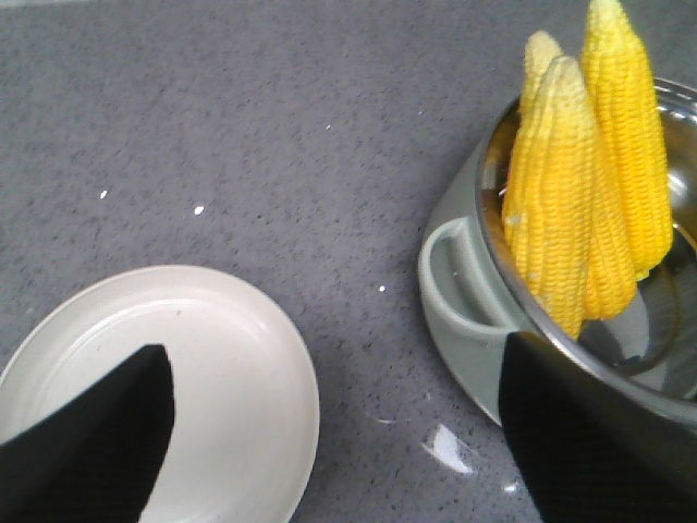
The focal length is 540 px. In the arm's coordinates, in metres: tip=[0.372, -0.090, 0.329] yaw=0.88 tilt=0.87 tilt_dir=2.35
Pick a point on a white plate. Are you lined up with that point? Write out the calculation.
White plate: pixel (243, 446)
Where the gripper would land, going straight down: (277, 471)
Error right in the picture ≈ -0.023 m
Error up in the picture ≈ 0.016 m
Picture right, in the arm's axes = (cos(yaw), sin(yaw)) = (cos(0.88), sin(0.88)) = (0.637, 0.771)
Picture up, in the arm's axes = (-sin(yaw), cos(yaw)) = (-0.771, 0.637)
Move = error right × picture right + error up × picture up = -0.023 × (0.637, 0.771) + 0.016 × (-0.771, 0.637) = (-0.027, -0.008) m
Target = tip + move = (0.372, -0.090) + (-0.027, -0.008) = (0.345, -0.098) m
Distance to move = √((-0.027)² + (-0.008)²) = 0.028 m
Lined up (within 0.02 m)? 0.028 ≥ 0.02, so no
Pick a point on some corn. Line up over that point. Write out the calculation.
Corn: pixel (548, 211)
Where the gripper would land, going straight down: (277, 471)
Error right in the picture ≈ 0.131 m
Error up in the picture ≈ 0.120 m
Picture right, in the arm's axes = (cos(yaw), sin(yaw)) = (cos(0.88), sin(0.88)) = (0.637, 0.771)
Picture up, in the arm's axes = (-sin(yaw), cos(yaw)) = (-0.771, 0.637)
Move = error right × picture right + error up × picture up = 0.131 × (0.637, 0.771) + 0.120 × (-0.771, 0.637) = (-0.009, 0.177) m
Target = tip + move = (0.372, -0.090) + (-0.009, 0.177) = (0.363, 0.087) m
Distance to move = √((-0.009)² + 0.177²) = 0.177 m
Lined up to begin with (within 0.02 m)? 0.177 ≥ 0.02, so no
